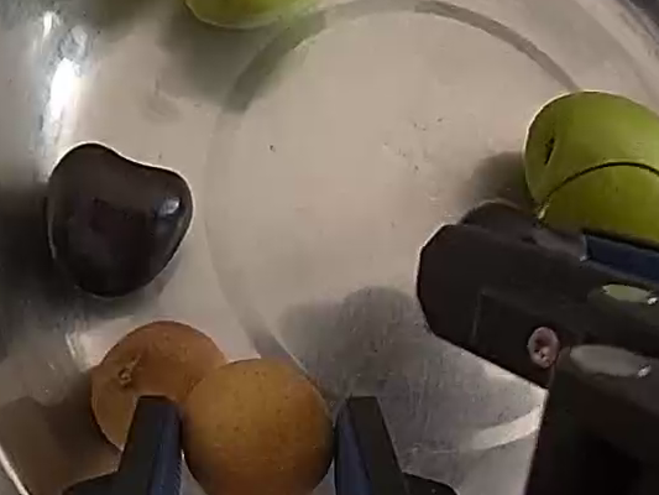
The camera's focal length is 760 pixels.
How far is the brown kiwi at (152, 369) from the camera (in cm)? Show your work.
Actual size: about 2.5 cm
Edges: (97, 422), (195, 329)
Size in the image = sqrt((195 - 97)^2 + (422 - 329)^2) = 135 px
Depth = focal length * actual size / size in the image = 760 * 2.5 / 135 = 14.1 cm
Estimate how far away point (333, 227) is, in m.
0.170
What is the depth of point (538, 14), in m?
0.197
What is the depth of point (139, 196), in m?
0.141
